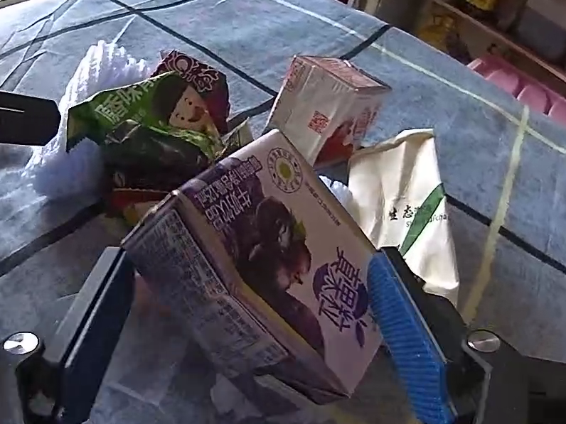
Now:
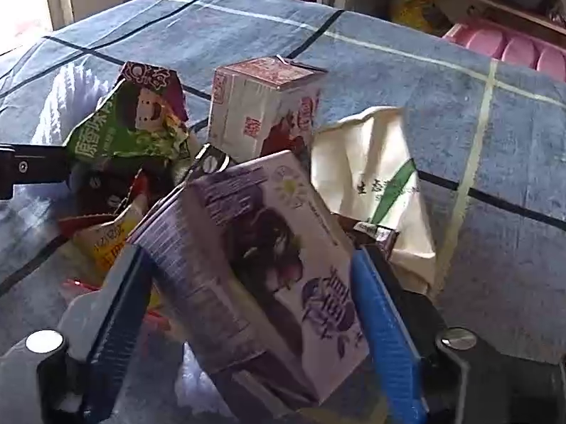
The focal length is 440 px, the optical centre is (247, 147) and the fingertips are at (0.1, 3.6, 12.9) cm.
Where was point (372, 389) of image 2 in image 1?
[404, 408]
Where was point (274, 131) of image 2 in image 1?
[336, 132]
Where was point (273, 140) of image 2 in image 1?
[331, 141]
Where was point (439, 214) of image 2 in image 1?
[470, 245]
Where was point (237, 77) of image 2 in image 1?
[316, 70]
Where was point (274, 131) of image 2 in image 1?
[336, 131]
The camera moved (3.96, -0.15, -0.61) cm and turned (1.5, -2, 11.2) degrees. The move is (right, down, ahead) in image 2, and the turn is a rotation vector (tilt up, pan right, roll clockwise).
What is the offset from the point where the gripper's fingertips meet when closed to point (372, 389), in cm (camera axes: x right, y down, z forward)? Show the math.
Same point in image 1: (404, 408)
Lens distortion: too large to triangulate
Depth ~ 14.6 cm
Right of the camera ~ 4.9 cm
Down from the camera ~ 9.4 cm
From the fingertips = (right, down, depth) - fingertips = (4.9, 9.4, 14.6) - (0.1, 3.6, 12.9) = (4.8, 5.8, 1.7) cm
Between the fingers? no
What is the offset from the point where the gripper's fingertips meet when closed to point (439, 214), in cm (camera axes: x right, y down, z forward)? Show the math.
Same point in image 1: (470, 245)
Lens distortion: too large to triangulate
Depth ~ 22.0 cm
Right of the camera ~ 10.4 cm
Down from the camera ~ 3.6 cm
From the fingertips = (right, down, depth) - fingertips = (10.4, 3.6, 22.0) - (0.1, 3.6, 12.9) = (10.3, 0.0, 9.1) cm
Between the fingers? no
